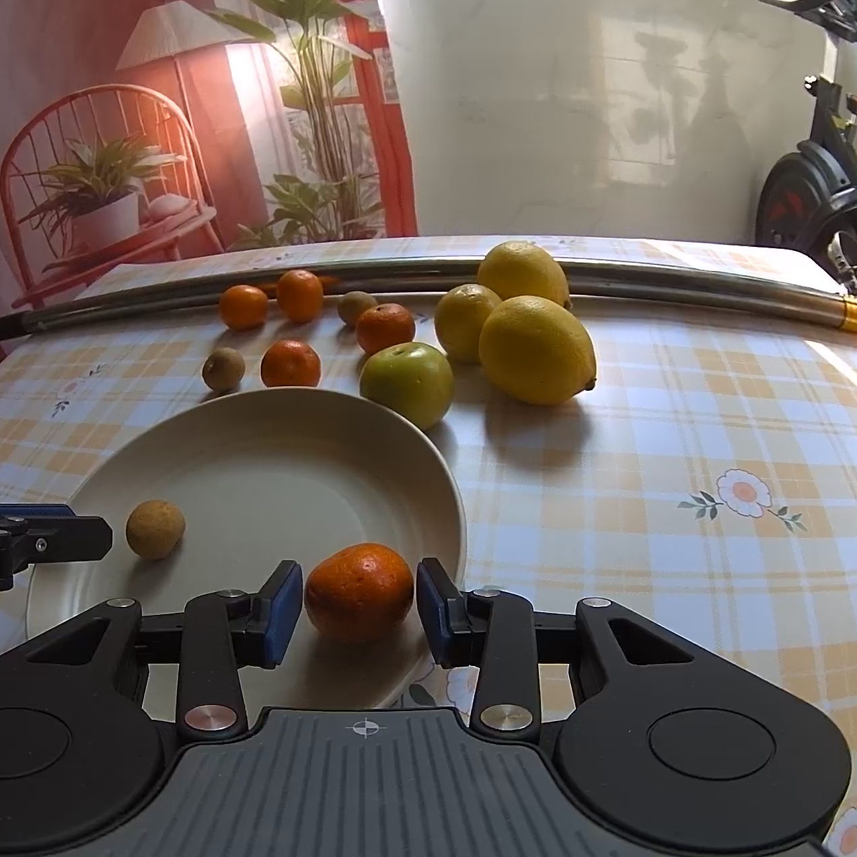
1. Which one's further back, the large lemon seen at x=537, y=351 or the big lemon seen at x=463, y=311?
the big lemon
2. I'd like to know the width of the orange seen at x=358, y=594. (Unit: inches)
1.3 inches
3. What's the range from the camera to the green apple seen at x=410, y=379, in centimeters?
24.1 centimeters
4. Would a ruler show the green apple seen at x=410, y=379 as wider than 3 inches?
no
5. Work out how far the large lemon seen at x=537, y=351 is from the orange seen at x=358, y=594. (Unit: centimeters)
15.9 centimeters
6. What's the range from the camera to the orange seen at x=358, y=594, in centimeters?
13.3 centimeters
